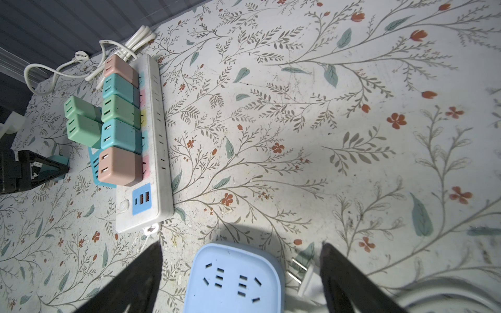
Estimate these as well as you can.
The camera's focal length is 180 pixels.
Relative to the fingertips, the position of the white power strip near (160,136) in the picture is higher.
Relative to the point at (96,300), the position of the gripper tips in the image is higher.
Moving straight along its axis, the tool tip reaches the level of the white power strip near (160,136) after 8 in.
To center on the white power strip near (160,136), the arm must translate left.
